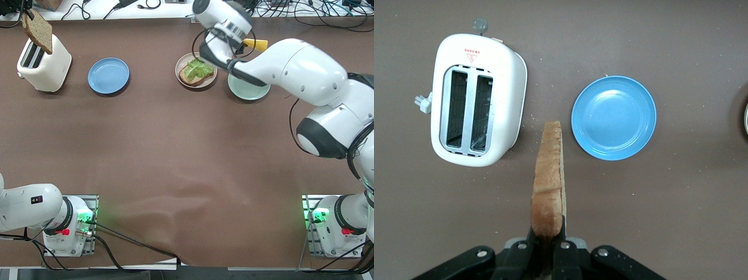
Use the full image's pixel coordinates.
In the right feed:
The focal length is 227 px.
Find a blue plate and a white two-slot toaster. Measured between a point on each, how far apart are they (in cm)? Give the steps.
Blue plate: pixel (613, 116), depth ≈ 53.9 cm
White two-slot toaster: pixel (505, 76), depth ≈ 36.4 cm
Gap across the image ≈ 21.8 cm
Depth gap = 53.9 − 36.4 = 17.5 cm
Total distance = √(gap across the image² + depth gap²) = √(21.8² + 17.5²) = 28.0 cm
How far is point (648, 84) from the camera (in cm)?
53.4
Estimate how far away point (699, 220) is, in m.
0.62
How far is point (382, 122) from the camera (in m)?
0.53
